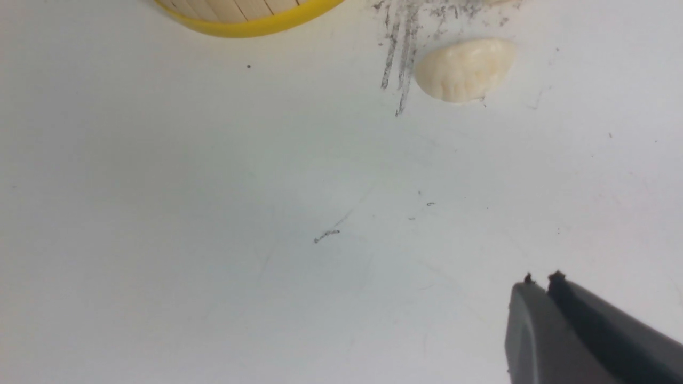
length estimate for the dumpling (mm)	53
grip width for the dumpling (mm)	33
the dumpling depth from viewpoint (mm)	264
